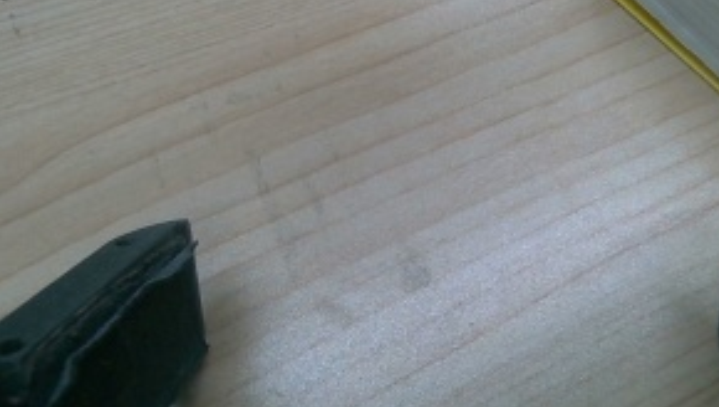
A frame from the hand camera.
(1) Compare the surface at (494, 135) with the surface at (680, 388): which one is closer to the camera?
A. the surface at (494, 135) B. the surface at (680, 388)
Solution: B
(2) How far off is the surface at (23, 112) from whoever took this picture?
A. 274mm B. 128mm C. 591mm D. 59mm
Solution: B
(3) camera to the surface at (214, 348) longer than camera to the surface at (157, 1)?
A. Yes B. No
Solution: B
